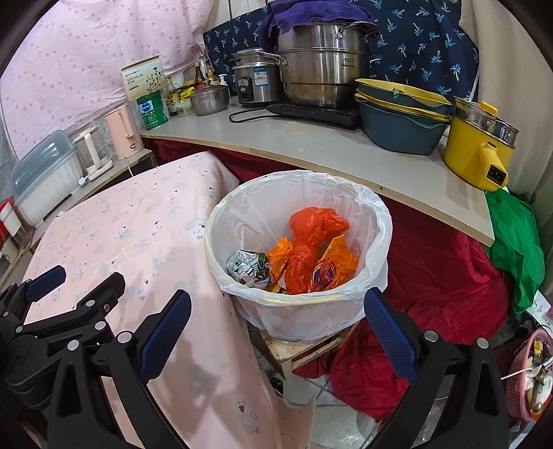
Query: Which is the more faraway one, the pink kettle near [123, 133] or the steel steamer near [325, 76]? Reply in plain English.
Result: Between the pink kettle near [123, 133] and the steel steamer near [325, 76], the object deeper in the scene is the pink kettle.
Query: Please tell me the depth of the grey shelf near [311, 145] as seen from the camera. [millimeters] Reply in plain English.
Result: The grey shelf near [311, 145] appears at a camera distance of 422 mm.
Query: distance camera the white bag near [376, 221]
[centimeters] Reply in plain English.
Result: Along the camera's viewing axis, the white bag near [376, 221] is 25 cm out.
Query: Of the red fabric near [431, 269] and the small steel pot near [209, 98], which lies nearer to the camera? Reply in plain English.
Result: Weighing the red fabric near [431, 269] against the small steel pot near [209, 98] for camera distance, the nearer is the red fabric.
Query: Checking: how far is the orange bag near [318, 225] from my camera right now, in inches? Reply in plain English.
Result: The orange bag near [318, 225] has a depth from the camera of 14 in.
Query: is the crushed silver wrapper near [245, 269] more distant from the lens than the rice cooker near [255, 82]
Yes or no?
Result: No
